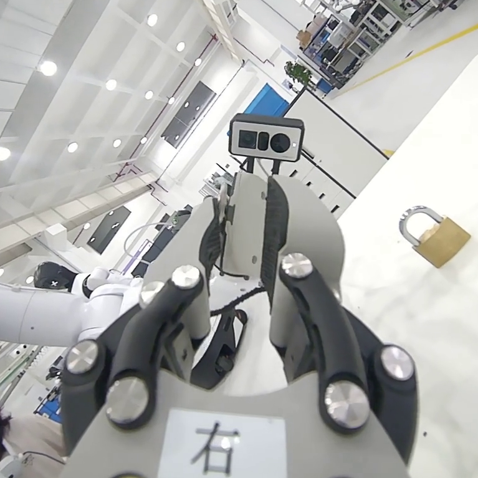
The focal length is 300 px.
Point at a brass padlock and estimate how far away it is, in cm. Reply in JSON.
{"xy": [437, 244], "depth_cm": 28.8}
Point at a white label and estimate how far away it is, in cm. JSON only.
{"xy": [207, 450], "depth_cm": 5.5}
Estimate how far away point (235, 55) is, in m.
7.126
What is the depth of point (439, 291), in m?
0.278
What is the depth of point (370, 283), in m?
0.380
